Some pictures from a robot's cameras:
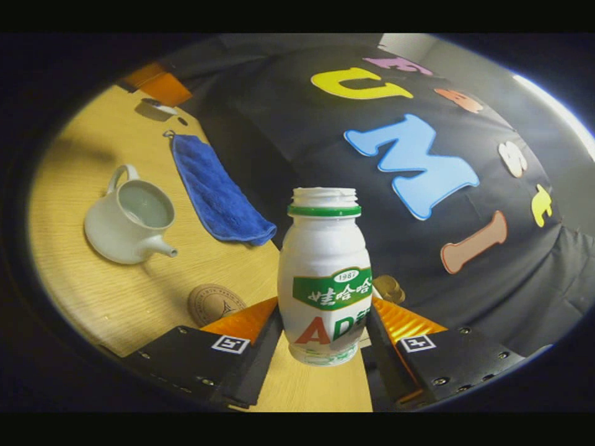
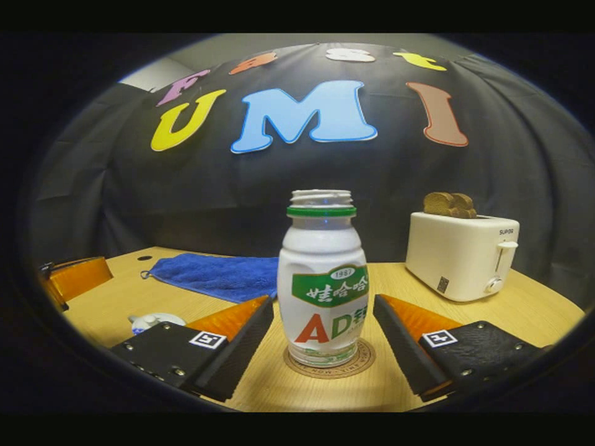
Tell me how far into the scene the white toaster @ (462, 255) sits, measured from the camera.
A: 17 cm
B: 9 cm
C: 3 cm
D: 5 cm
A
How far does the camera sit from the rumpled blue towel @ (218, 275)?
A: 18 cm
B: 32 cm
B
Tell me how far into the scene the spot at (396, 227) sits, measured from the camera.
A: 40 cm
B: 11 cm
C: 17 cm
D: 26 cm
A
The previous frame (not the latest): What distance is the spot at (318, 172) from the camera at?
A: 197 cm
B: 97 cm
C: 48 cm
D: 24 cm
C
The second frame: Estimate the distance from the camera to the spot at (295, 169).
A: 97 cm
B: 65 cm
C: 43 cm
C
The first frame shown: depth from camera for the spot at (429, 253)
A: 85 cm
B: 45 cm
B
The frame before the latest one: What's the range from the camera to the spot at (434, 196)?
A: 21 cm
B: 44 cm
B
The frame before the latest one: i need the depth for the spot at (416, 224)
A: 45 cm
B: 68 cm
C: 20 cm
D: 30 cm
A
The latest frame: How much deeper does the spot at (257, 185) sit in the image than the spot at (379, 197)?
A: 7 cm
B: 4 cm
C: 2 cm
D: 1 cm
A
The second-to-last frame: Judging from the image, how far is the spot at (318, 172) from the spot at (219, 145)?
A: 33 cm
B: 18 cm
A
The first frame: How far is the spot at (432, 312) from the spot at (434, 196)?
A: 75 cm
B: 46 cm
B
